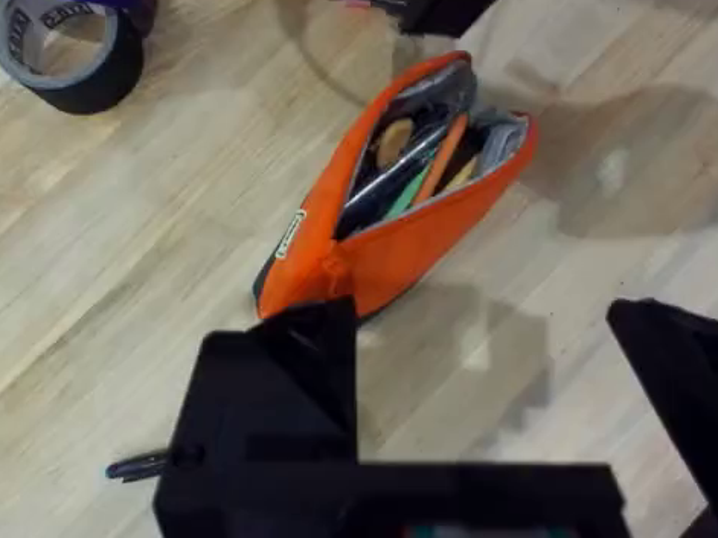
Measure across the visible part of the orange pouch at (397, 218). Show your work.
Real size ≈ 9.6 cm
Edges: (334, 155), (438, 259)
Size in the image = √((438 − 334)² + (259 − 155)²) = 147 px
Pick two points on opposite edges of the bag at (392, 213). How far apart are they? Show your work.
Real size ≈ 9.6 cm
Edges: (334, 155), (438, 259)
Size in the image = √((438 − 334)² + (259 − 155)²) = 147 px
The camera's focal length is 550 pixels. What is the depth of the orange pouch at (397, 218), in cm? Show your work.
Distance from the camera = focal length × real size ÷ size in the image = 550 × 9.6 ÷ 147 = 35.9 cm
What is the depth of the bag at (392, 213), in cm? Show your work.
Distance from the camera = focal length × real size ÷ size in the image = 550 × 9.6 ÷ 147 = 35.9 cm
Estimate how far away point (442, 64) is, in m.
0.368
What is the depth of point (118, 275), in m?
0.425
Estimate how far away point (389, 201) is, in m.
0.397
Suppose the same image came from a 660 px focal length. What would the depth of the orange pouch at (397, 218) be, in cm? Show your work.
Distance from the camera = focal length × real size ÷ size in the image = 660 × 9.6 ÷ 147 = 43.1 cm
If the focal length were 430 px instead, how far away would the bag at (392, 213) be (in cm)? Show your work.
Distance from the camera = focal length × real size ÷ size in the image = 430 × 9.6 ÷ 147 = 28.1 cm
